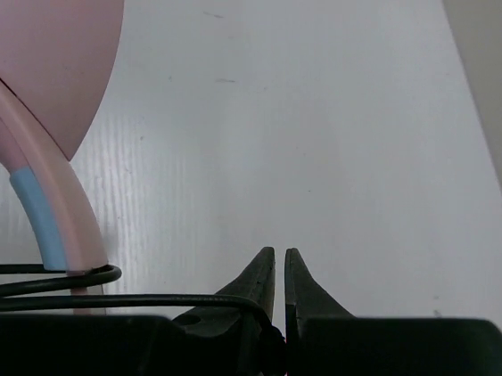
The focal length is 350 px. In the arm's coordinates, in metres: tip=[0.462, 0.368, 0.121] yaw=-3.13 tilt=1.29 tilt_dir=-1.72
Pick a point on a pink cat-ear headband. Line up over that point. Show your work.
Pink cat-ear headband: pixel (58, 44)
Where the gripper would land: (215, 288)
Gap right in the picture: about -0.083 m
Gap up in the picture: about 0.028 m
Picture right, in the arm's axes = (cos(yaw), sin(yaw)) = (cos(-3.13), sin(-3.13)) = (-1.000, -0.012)
Picture up, in the arm's axes = (-sin(yaw), cos(yaw)) = (0.012, -1.000)
Move = gap right * picture right + gap up * picture up = -0.083 * (-1.000, -0.012) + 0.028 * (0.012, -1.000) = (0.083, -0.027) m
Goal = tip + move = (0.462, 0.368) + (0.083, -0.027) = (0.545, 0.341) m
Distance to move = sqrt(0.083^2 + (-0.027)^2) = 0.087 m
Lined up to begin with (within 0.02 m)? 0.087 >= 0.02, so no
